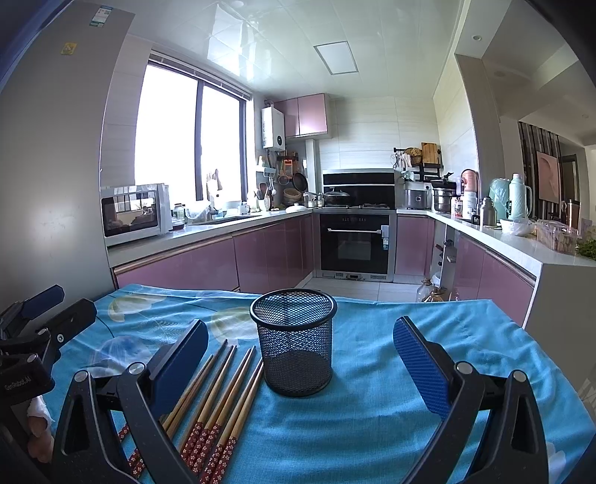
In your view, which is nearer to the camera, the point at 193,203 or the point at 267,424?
the point at 267,424

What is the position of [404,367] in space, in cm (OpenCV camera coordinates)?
(13.2, 13.8, 24.2)

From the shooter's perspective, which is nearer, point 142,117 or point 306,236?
point 142,117

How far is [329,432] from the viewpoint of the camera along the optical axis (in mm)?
166

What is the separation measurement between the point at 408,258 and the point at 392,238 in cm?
28.1

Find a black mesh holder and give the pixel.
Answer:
(294, 343)

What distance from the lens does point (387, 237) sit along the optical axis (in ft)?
7.363

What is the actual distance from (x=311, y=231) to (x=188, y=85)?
2.004 meters

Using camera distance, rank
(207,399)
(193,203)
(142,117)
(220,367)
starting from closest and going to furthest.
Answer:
(207,399)
(220,367)
(142,117)
(193,203)

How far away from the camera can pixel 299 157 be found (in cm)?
289.2

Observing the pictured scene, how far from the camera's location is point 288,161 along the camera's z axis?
2.800 metres

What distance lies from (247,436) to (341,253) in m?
2.404

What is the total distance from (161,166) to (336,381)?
1.775m

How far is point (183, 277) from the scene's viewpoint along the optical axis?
92.1 centimetres

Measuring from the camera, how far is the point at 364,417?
0.584ft

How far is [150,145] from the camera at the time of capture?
1.246 m

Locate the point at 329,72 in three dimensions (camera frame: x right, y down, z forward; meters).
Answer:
(0.321, -1.940, 1.795)

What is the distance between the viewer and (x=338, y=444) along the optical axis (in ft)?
0.495
